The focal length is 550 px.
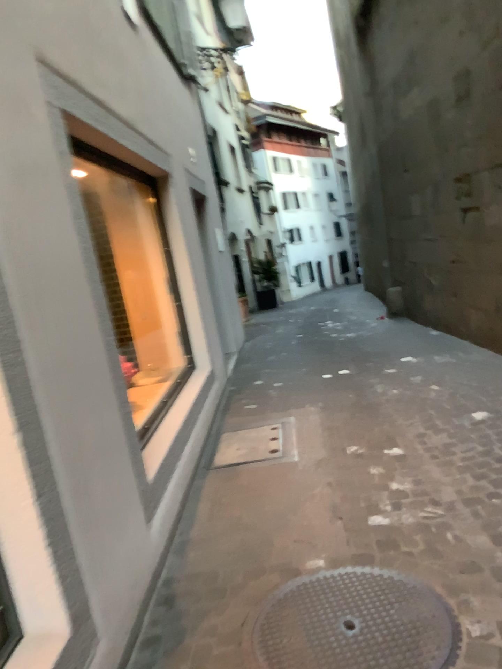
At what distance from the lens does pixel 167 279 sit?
4727 mm

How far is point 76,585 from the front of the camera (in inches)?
64.6

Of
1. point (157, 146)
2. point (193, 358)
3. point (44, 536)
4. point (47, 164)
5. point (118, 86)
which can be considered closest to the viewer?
point (44, 536)

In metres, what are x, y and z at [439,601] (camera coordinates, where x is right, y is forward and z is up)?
(0.68, 1.98, -0.98)

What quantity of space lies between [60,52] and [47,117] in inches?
19.0

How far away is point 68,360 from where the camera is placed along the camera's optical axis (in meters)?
1.86

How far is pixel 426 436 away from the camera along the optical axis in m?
3.49

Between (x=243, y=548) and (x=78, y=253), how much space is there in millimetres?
1503

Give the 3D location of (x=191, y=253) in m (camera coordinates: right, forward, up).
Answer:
(-0.52, 4.91, 0.65)

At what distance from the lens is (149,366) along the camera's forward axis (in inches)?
168

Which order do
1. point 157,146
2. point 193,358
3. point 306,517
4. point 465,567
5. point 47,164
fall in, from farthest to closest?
1. point 193,358
2. point 157,146
3. point 306,517
4. point 465,567
5. point 47,164

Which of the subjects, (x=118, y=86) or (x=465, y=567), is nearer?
(x=465, y=567)

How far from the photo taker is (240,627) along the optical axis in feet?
6.62

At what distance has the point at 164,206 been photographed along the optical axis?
14.9 ft

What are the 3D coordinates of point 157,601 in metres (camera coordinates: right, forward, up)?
(-0.37, 2.23, -1.11)

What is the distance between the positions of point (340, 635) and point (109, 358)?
1327 mm

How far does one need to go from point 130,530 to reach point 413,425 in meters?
2.21

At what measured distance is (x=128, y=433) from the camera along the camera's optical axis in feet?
7.63

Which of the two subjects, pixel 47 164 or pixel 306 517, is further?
pixel 306 517

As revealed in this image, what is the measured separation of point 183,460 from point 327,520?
36.5 inches

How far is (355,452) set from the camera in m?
3.44

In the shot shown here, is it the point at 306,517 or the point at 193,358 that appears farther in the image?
the point at 193,358

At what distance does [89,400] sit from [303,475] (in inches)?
64.7
